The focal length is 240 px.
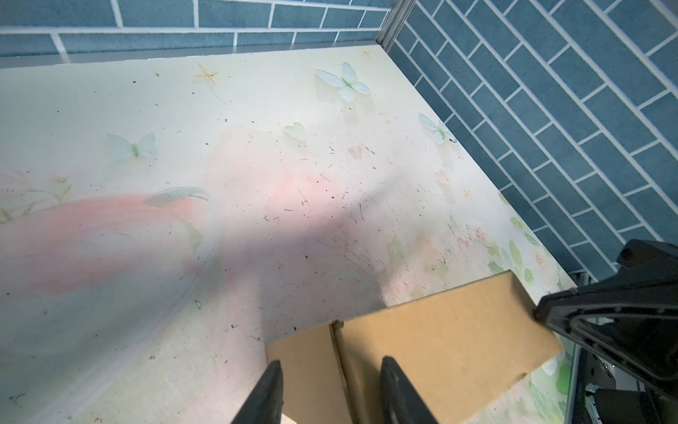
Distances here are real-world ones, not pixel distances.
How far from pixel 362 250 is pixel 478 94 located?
0.496 metres

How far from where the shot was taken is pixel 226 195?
0.260m

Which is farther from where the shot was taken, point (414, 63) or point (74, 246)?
point (414, 63)

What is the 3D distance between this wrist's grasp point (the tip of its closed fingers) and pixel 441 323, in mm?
64

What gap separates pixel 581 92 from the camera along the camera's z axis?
442 millimetres

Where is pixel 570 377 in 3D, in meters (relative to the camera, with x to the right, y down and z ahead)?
(0.393, 0.229, 0.388)

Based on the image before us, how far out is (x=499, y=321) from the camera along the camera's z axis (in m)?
0.148

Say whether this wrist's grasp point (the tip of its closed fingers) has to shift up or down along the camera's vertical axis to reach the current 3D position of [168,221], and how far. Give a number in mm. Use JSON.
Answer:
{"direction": "up", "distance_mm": 56}

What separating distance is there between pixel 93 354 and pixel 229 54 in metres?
0.366

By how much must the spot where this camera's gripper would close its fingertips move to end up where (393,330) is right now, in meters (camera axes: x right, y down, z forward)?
(0.028, -0.007, 0.010)

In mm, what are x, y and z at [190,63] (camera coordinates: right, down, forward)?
(-184, -200, 310)

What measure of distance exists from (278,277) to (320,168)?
0.157 meters

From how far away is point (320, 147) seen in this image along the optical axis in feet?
1.149

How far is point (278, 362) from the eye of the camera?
0.318 ft

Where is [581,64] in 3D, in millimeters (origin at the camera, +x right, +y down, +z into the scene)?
(451, -274, 429)

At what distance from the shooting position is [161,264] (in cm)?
21.1

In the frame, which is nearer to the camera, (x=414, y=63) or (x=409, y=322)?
(x=409, y=322)

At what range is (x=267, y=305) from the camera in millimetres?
235

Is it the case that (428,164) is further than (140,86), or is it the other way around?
(428,164)

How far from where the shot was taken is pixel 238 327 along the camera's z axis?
0.217 meters

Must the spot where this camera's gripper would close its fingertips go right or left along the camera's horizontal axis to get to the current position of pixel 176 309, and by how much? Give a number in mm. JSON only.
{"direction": "left", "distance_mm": 132}

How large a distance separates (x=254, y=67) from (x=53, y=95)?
0.740ft

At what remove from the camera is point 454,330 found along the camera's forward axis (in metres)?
0.125

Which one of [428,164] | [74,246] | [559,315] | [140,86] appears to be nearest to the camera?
[559,315]

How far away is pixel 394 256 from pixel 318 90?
285 mm

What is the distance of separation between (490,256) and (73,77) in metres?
0.606

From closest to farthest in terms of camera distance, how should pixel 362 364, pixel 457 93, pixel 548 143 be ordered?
pixel 362 364 → pixel 548 143 → pixel 457 93
